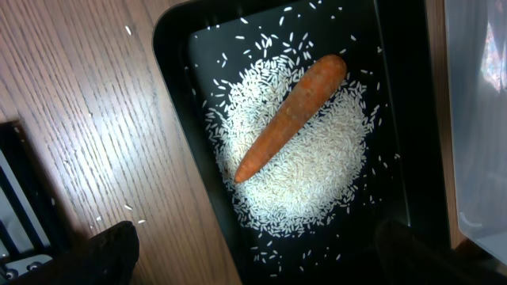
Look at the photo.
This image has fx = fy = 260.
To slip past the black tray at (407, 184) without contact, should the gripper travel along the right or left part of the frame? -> left
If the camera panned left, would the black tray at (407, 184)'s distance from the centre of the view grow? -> yes
